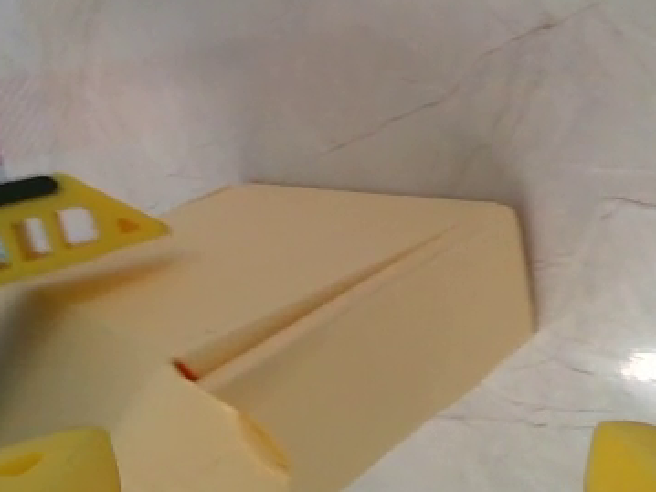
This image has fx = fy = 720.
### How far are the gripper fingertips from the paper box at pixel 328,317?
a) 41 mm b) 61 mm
b

